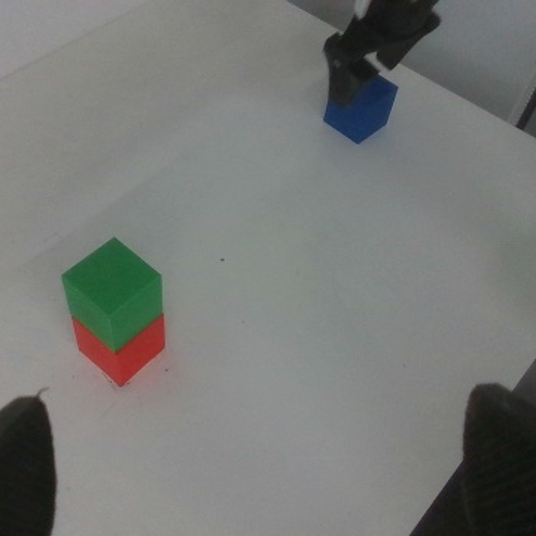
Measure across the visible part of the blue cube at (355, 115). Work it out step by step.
Actual span ≈ 7.1 cm
Endpoints: (333, 127), (395, 95)
Apparent span = √((395 − 333)² + (127 − 95)²) = 70 px
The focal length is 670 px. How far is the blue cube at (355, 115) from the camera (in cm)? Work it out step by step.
Distance = focal length × actual span / apparent span = 670 × 7.1 / 70 = 68.0 cm
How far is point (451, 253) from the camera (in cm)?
62.9
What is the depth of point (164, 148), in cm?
69.3
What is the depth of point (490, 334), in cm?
57.9
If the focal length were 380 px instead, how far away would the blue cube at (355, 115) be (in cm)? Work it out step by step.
Distance = focal length × actual span / apparent span = 380 × 7.1 / 70 = 38.5 cm
